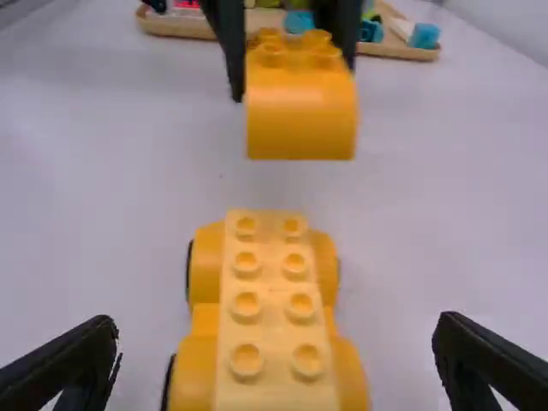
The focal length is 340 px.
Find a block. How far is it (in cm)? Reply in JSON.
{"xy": [299, 111], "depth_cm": 9.3}
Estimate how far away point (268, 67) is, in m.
0.10
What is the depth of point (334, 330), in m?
0.11
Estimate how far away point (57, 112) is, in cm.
24.2
